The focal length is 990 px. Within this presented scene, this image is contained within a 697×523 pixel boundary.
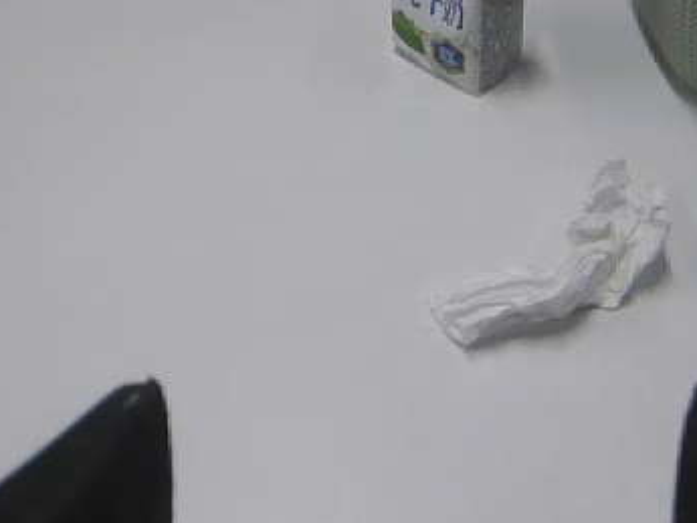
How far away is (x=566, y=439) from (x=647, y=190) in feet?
0.40

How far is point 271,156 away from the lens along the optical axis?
0.51 metres

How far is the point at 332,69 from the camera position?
54.8cm

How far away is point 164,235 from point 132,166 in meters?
0.05

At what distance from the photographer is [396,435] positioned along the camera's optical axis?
39.4 centimetres

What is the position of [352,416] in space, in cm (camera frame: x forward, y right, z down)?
(40.0, 0.2, 6.1)

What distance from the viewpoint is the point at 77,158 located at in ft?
1.68

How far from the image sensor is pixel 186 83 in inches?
21.52

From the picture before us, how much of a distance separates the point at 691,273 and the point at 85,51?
35.4cm

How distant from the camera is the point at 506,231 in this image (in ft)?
1.51

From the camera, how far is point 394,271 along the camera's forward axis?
0.45 metres

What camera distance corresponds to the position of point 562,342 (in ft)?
1.36

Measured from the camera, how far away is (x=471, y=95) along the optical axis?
0.53 m

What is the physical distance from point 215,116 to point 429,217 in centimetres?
13.6

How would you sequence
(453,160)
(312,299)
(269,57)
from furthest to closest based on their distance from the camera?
(269,57) > (453,160) > (312,299)

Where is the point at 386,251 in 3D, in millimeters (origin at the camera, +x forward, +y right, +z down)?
(457, 18, -5)

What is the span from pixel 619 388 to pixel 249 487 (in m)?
0.15

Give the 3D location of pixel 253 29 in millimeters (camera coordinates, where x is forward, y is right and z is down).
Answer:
(576, -56, -136)

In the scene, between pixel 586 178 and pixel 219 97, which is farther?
pixel 219 97

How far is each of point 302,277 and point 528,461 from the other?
0.432ft

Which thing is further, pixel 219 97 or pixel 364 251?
pixel 219 97

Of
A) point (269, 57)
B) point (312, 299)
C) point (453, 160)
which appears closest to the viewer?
point (312, 299)
